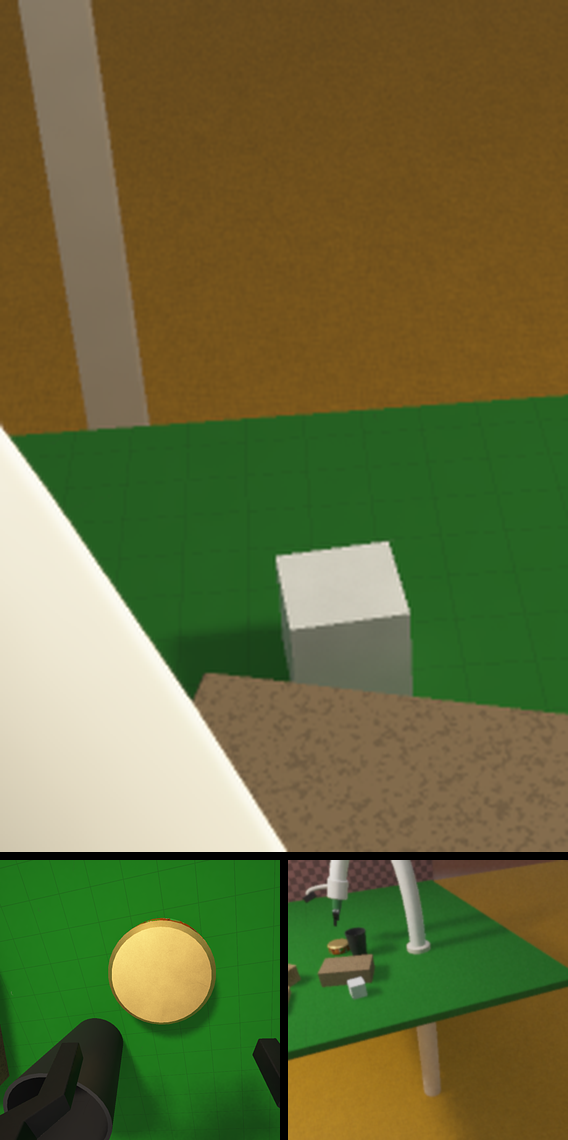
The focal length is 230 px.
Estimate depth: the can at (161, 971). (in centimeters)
17.8
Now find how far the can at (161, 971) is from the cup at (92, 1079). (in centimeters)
9.2
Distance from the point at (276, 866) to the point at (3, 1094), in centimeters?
38.0
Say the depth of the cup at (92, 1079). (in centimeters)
15.6
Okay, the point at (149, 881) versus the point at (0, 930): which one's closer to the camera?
point at (149, 881)
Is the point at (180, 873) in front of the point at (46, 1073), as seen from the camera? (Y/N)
N.
